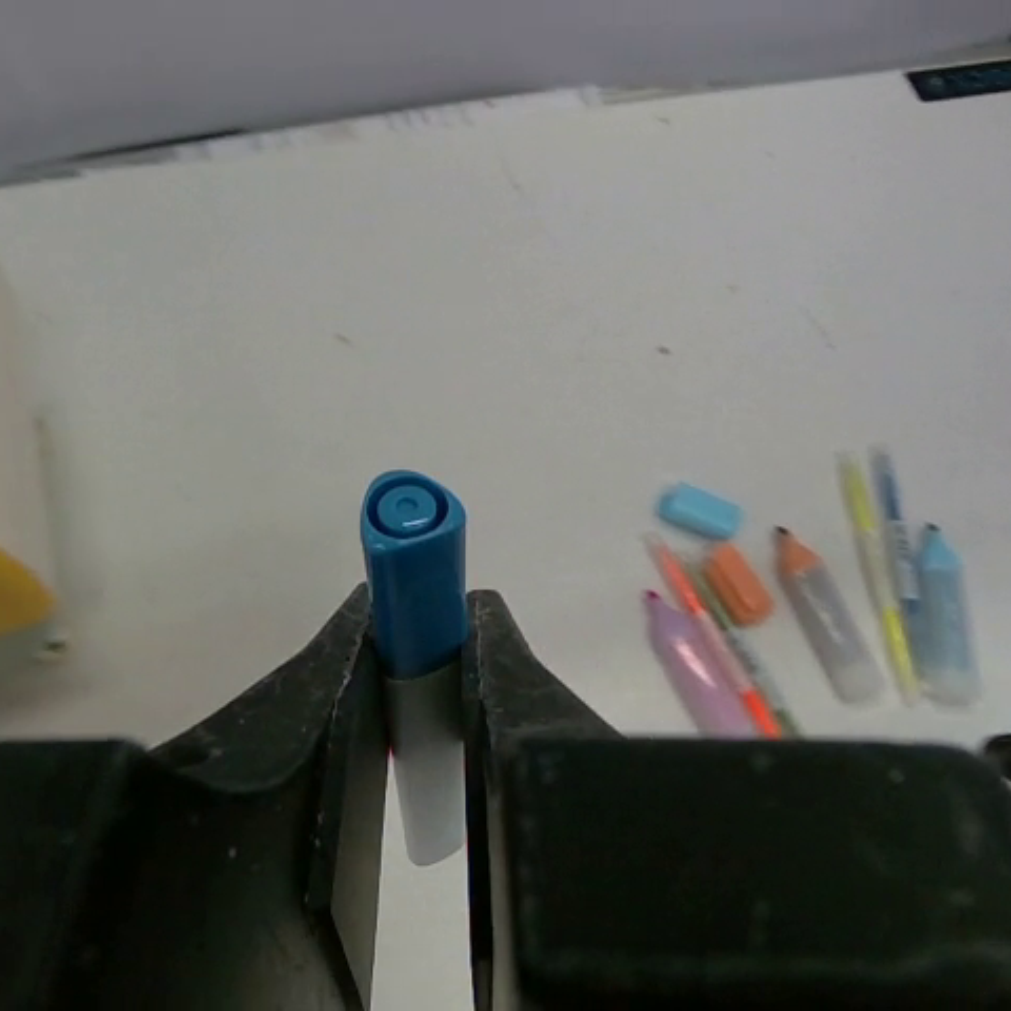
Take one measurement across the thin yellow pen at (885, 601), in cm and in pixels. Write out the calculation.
Physical span ~ 15.2 cm
Edges: (846, 454), (912, 703)
Span in pixels = sqrt((912 - 846)**2 + (703 - 454)**2) = 258 px
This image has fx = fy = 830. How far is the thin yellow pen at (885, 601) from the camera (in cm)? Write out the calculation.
Distance = focal length * physical span / span in pixels = 830 * 15.2 / 258 = 48.9 cm
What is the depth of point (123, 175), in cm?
57.3
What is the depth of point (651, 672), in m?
0.453
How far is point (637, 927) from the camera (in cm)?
3.0
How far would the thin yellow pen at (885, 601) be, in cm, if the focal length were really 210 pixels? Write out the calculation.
Distance = focal length * physical span / span in pixels = 210 * 15.2 / 258 = 12.4 cm
